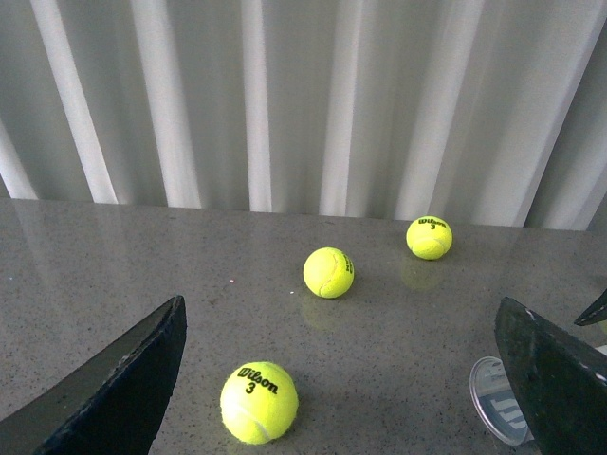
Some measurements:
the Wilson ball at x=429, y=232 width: 6.8 cm
